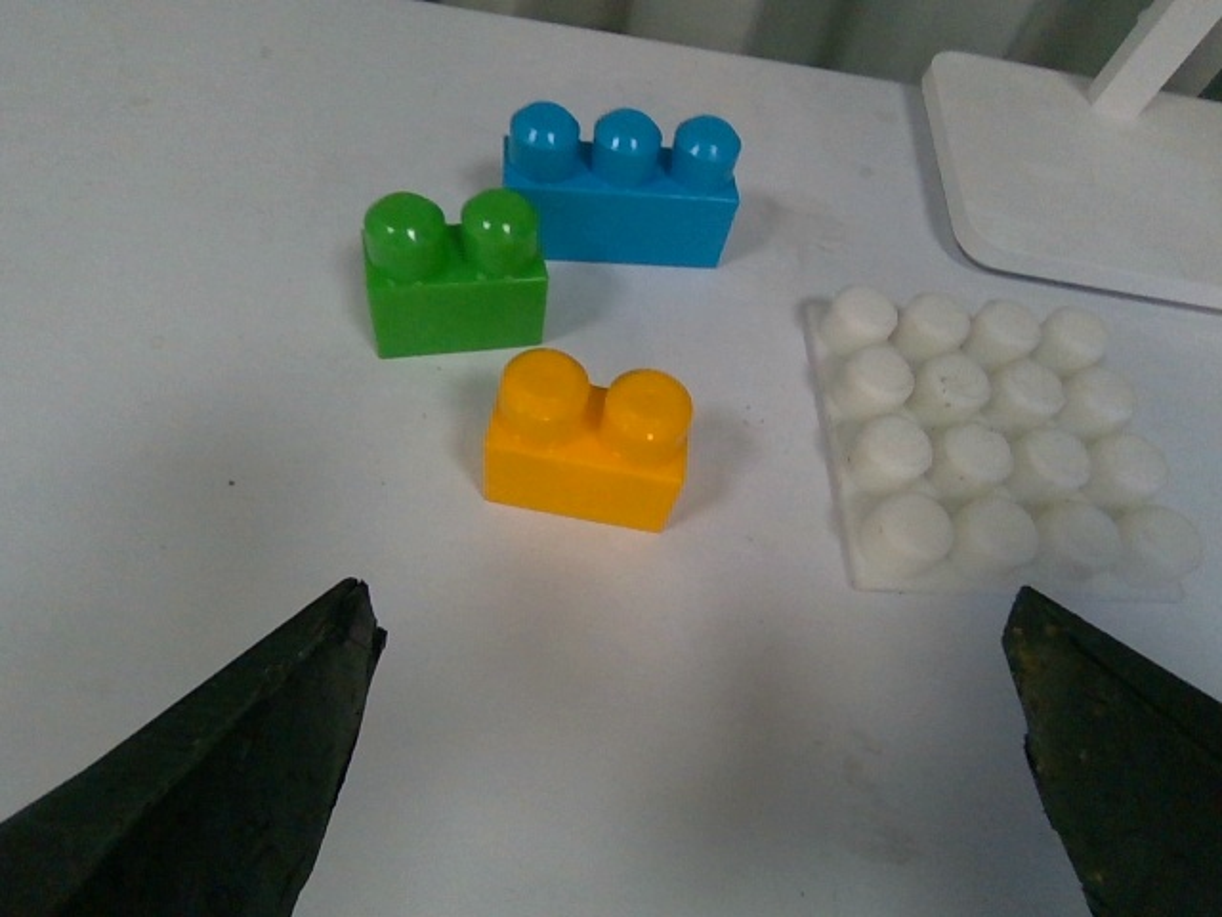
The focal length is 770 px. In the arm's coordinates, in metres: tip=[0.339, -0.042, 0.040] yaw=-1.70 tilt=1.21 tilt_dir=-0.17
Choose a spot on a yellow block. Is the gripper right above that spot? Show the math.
Yellow block: pixel (587, 438)
Going straight down, the gripper lands at: (585, 856)
Error right in the image ≈ -0.008 m
Error up in the image ≈ 0.107 m
Image right, in the arm's axes = (cos(yaw), sin(yaw)) = (cos(-1.70), sin(-1.70)) = (-0.129, -0.992)
Image up, in the arm's axes = (-sin(yaw), cos(yaw)) = (0.992, -0.129)
Move = error right × image right + error up × image up = -0.008 × (-0.129, -0.992) + 0.107 × (0.992, -0.129) = (0.107, -0.006) m
Goal = tip + move = (0.339, -0.042) + (0.107, -0.006) = (0.446, -0.048) m
Length of the move = √(0.107² + (-0.006)²) = 0.107 m
Lined up (within 0.02 m)? 0.107 ≥ 0.02, so no
